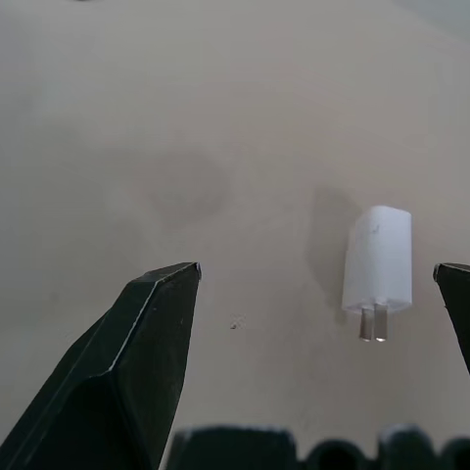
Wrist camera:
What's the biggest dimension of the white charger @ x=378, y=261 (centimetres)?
Approx. 6.1 cm.
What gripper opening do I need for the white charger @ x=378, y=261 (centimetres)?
Approx. 3.1 cm.
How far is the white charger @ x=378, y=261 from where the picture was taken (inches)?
Approx. 6.8 in.
